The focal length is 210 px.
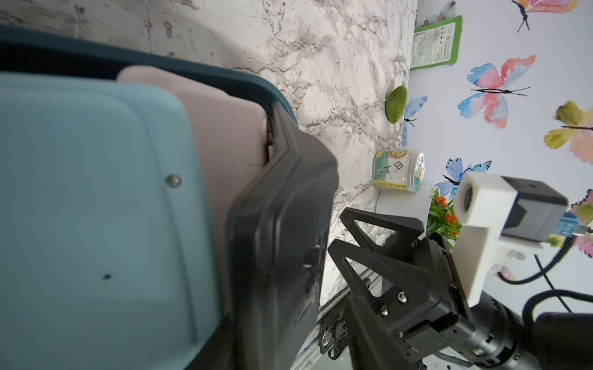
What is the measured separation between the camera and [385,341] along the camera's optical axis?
0.07 meters

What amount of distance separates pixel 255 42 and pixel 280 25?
4.4 centimetres

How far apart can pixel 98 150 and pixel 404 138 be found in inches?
28.08

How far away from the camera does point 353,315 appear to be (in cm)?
8.0

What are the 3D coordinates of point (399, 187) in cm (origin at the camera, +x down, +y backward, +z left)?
(-0.1, -44.8, -21.5)

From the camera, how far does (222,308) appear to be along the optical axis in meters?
0.09

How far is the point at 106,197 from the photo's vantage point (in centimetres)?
6.2

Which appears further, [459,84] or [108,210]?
[459,84]

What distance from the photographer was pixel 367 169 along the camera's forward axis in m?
0.45

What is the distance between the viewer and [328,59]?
0.31 m

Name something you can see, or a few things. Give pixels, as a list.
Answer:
- pink slab (221,128)

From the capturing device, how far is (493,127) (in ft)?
1.68

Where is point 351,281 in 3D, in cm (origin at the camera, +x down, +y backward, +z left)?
(7.7, -18.3, -4.5)

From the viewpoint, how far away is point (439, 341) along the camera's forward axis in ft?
0.48

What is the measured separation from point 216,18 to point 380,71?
0.36 m

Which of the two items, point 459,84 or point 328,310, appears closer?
point 328,310

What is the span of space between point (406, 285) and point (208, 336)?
5.45 inches

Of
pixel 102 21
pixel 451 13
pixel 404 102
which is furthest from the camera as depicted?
pixel 451 13
